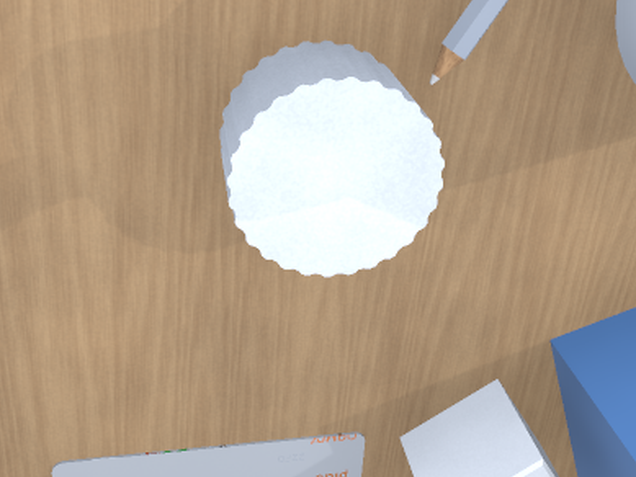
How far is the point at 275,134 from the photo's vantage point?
153mm

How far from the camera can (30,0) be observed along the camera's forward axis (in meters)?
0.16

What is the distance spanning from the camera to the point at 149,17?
0.16m

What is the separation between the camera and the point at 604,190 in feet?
0.67

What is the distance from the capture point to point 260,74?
16.7cm

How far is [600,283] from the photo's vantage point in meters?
0.22

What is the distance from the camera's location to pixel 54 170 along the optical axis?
177 mm

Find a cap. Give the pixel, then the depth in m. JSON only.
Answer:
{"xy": [327, 160], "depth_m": 0.157}

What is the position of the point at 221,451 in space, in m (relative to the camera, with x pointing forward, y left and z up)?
(0.224, 0.027, -0.059)

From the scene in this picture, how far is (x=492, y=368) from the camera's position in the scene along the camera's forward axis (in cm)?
22.8

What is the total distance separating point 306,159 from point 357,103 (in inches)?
0.60

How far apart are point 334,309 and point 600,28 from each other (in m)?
0.10

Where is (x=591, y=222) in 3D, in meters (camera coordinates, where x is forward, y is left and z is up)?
(0.209, -0.074, 0.004)

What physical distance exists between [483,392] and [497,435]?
16 mm
